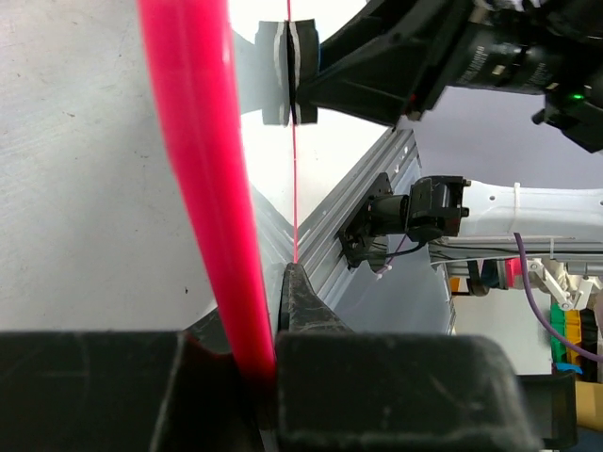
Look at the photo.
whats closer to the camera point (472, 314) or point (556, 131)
point (556, 131)
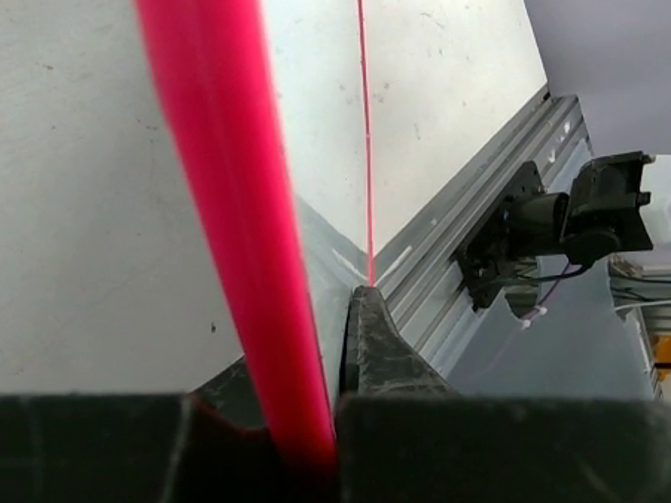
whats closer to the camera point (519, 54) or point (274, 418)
point (274, 418)
